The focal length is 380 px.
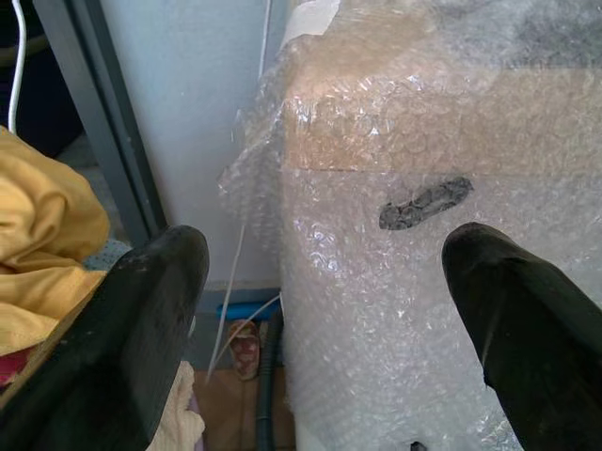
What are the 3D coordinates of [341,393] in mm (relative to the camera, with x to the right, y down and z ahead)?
(33, 148, 336)

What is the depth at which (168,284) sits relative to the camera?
2.94 inches

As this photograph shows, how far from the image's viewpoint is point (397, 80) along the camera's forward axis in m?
0.213

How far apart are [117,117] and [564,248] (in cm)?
77.9

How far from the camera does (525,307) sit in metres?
0.068

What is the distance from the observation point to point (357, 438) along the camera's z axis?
0.367m

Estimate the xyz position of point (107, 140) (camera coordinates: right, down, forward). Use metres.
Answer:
(-0.397, -0.172, 0.765)

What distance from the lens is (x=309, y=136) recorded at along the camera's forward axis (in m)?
0.229

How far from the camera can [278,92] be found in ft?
0.766

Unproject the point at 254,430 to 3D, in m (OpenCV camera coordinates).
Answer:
(-0.116, 0.475, 0.878)

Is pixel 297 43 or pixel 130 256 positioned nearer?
pixel 130 256

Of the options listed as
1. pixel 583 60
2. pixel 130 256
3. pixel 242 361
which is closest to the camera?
pixel 130 256

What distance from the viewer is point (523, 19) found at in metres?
0.214

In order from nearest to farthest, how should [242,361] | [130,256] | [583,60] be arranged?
[130,256]
[583,60]
[242,361]

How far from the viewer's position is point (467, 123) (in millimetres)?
216

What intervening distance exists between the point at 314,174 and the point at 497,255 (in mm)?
167

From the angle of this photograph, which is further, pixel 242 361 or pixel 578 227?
pixel 242 361

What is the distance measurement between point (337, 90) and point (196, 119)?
66.6 centimetres

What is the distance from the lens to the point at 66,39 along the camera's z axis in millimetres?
649

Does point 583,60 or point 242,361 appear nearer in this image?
point 583,60

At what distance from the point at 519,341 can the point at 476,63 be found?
18.7 centimetres

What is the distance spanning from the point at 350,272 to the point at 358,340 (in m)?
0.066

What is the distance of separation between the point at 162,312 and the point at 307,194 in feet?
0.595
